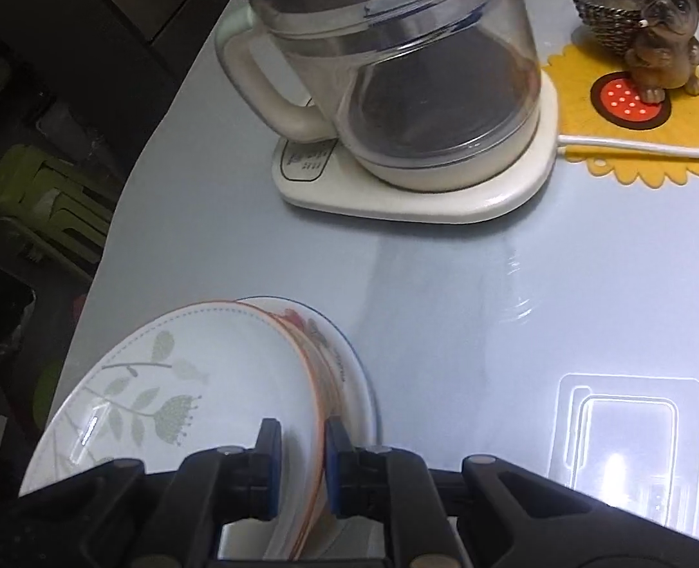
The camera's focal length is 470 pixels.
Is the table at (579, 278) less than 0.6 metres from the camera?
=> yes
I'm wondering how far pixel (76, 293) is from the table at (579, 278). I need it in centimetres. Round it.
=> 196 centimetres
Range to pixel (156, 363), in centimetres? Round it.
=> 20 centimetres
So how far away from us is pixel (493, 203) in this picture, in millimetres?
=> 300 millimetres
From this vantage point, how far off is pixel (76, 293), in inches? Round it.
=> 70 inches
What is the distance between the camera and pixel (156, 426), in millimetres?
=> 191 millimetres
